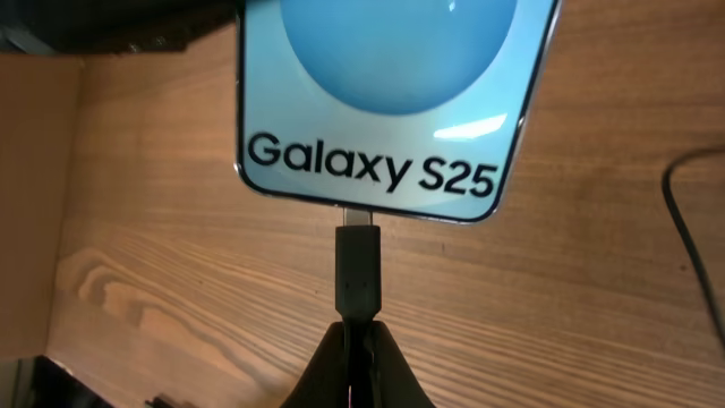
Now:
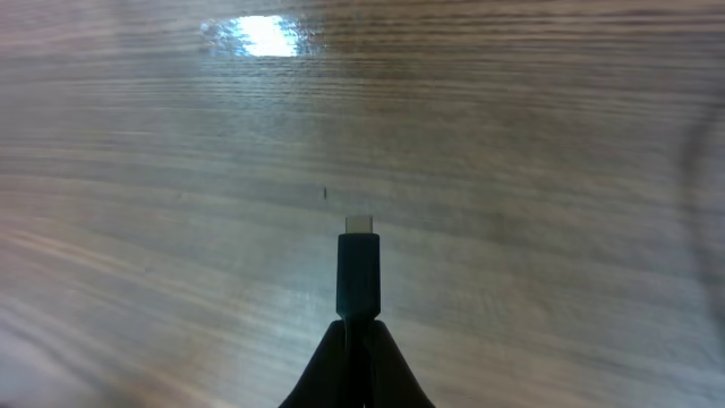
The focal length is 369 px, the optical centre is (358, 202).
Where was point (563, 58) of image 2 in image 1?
[573, 185]
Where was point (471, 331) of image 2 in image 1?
[528, 331]
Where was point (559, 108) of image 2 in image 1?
[572, 208]
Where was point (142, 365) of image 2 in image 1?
[296, 360]
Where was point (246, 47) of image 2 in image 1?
hidden
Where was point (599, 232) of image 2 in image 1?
[598, 272]
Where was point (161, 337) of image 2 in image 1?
[316, 338]
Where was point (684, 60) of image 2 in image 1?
[629, 190]
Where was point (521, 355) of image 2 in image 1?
[559, 346]
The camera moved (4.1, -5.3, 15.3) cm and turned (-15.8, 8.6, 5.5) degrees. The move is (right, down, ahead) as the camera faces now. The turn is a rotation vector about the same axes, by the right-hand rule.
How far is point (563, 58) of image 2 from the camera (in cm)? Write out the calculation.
Same point in image 1: (573, 185)
Lens distortion: small
Corrected for the turn = (573, 185) rotated by (15.8, -8.6, -5.5) degrees = (507, 66)
Disparity in x = 507 - 563 = -56 px
Pixels from centre = 507 - 358 = 149 px
Depth = (focal length · move right - pixels from centre · move ahead) / disparity = (369 · 4.1 - 149 · 15.3) / (-56) = (1512.9 - 2279.7) / (-56) = -766.8 / (-56) = 13.7 cm
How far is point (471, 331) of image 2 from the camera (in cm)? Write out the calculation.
Same point in image 1: (528, 331)
Lens distortion: small
Corrected for the turn = (528, 331) rotated by (15.8, -8.6, -5.5) degrees = (464, 208)
Disparity in y = 208 - 331 = -123 px
Pixels from centre = 208 - 202 = 6 px
Depth = (focal length · move down - pixels from centre · move ahead) / disparity = (369 · (-5.3) - 6 · 15.3) / (-123) = (-1955.7 - 91.8) / (-123) = -2047.5 / (-123) = 16.6 cm
